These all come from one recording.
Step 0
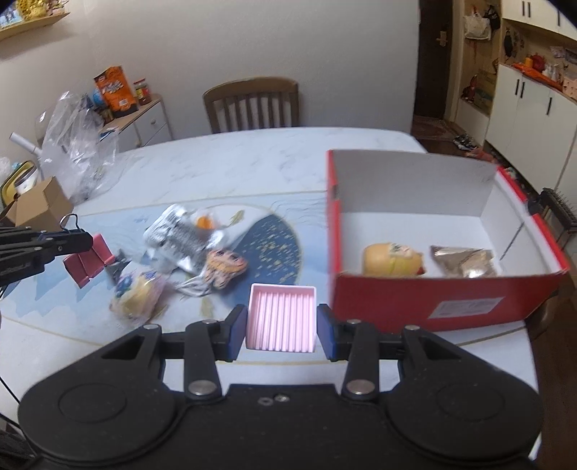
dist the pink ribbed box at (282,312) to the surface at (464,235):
355 mm
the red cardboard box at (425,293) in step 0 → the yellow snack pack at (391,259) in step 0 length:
81 mm
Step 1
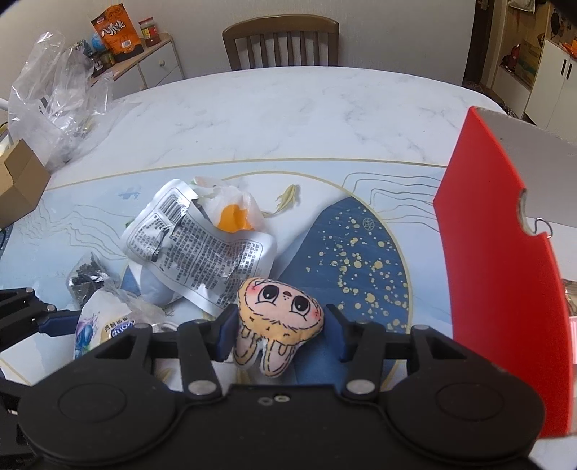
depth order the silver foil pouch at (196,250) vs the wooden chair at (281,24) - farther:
the wooden chair
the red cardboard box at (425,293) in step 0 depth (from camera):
201 mm
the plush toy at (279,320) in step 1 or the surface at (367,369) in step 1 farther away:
the plush toy at (279,320) in step 1
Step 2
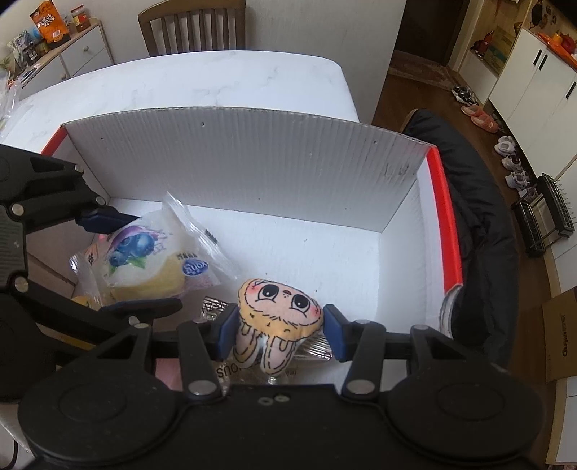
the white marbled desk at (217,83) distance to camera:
336 mm
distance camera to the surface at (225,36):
815 mm
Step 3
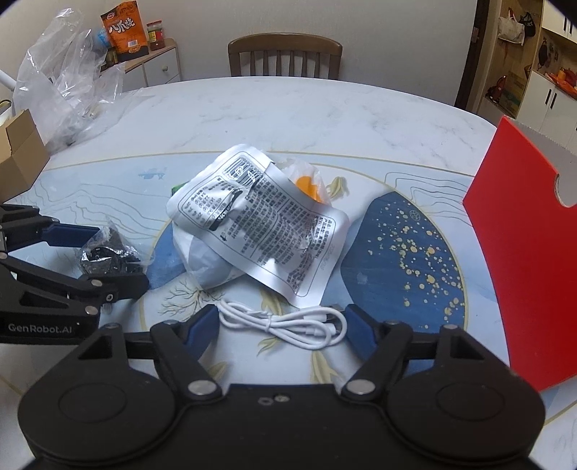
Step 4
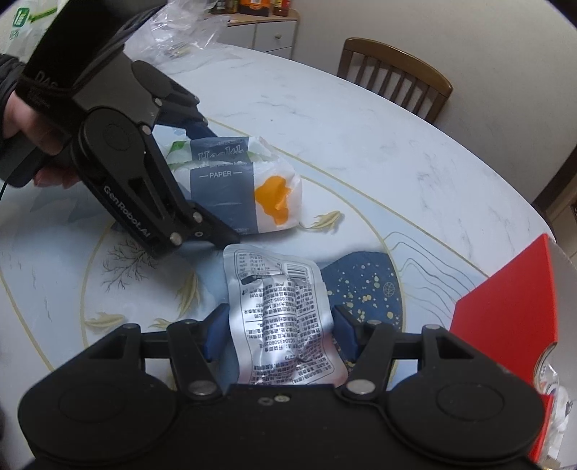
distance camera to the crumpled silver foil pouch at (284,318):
134 mm
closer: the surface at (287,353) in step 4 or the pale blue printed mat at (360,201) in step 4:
the surface at (287,353) in step 4
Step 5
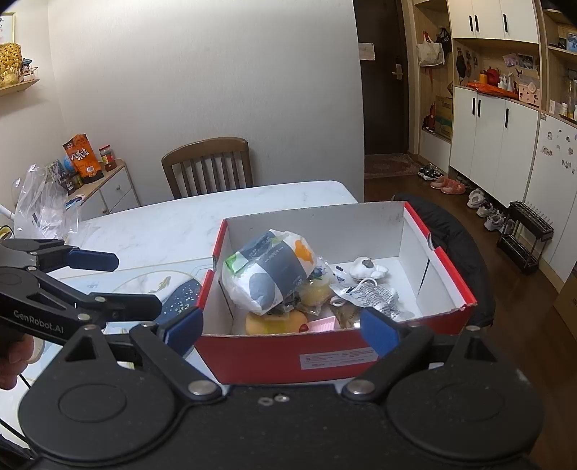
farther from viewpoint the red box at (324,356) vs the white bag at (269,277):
the white bag
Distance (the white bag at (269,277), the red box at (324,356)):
100 mm
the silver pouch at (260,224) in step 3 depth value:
155 mm
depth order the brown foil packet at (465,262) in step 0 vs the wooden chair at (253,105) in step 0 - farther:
the wooden chair
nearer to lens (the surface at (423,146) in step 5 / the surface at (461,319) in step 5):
the surface at (461,319) in step 5
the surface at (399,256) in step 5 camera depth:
426 mm
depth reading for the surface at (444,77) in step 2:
1825 mm
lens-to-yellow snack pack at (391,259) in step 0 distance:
277 mm
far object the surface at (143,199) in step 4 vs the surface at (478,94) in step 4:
the surface at (478,94) in step 4
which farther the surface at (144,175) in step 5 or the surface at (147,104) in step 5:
the surface at (144,175) in step 5
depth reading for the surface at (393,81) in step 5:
2385 mm
